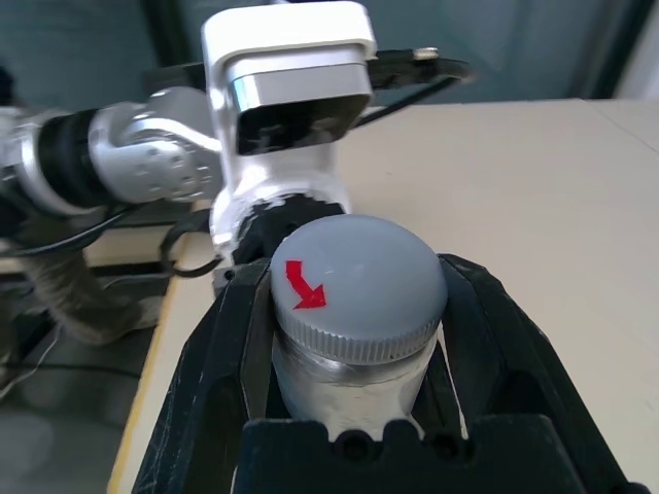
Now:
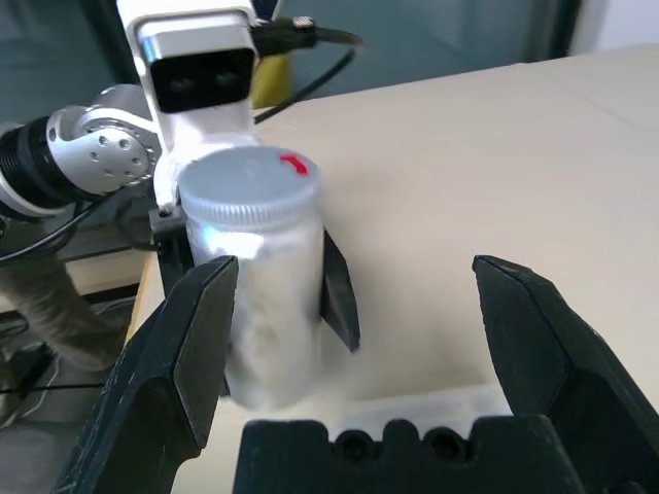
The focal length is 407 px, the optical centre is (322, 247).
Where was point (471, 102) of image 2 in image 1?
[519, 138]
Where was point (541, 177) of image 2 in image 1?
[590, 234]
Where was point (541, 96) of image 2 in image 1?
[593, 142]
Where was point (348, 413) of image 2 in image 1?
hidden
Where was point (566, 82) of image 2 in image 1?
[620, 131]
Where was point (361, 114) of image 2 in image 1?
[406, 134]
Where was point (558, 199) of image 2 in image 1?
[608, 262]
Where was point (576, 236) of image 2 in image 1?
[626, 307]
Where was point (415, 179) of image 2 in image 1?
[459, 216]
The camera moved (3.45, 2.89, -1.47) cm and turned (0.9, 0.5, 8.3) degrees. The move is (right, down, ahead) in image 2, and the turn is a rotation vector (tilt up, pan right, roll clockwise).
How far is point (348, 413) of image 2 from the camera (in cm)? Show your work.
In image 1: hidden, so can't triangulate
Depth ≈ 25.5 cm
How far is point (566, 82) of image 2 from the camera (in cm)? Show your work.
In image 1: (620, 131)
Lens distortion: small
Without the rotation = (620, 131) rotated by (-0.9, -0.5, -8.3) degrees = (594, 98)
Disparity in x = 594 - 566 = 28 px
Pixels from centre = 594 - 322 = 272 px
Depth = (focal length * move right - pixels from centre * move ahead) / disparity = (407 * 3.45 - 272 * (-1.47)) / 28 = (1404.15 - (-399.84)) / 28 = 1803.99 / 28 = 64.4 cm
